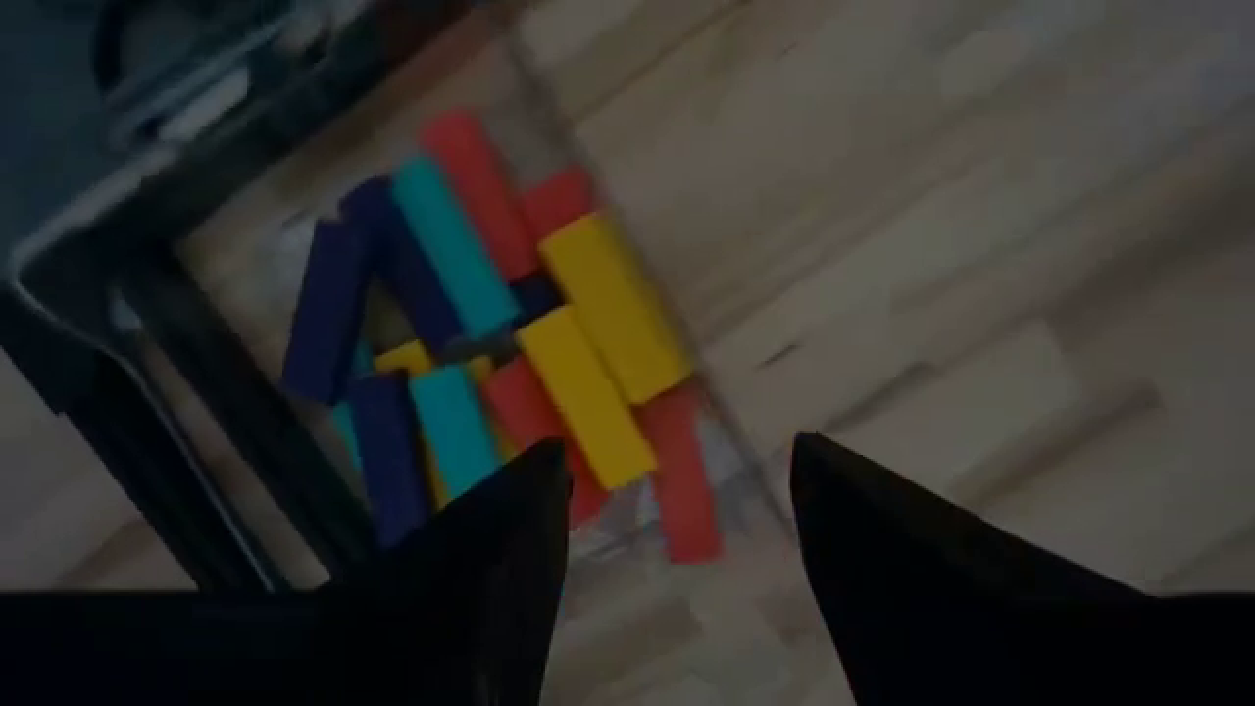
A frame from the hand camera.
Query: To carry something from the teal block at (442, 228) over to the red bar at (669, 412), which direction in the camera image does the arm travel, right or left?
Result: Right
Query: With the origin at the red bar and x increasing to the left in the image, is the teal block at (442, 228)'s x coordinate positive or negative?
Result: Positive
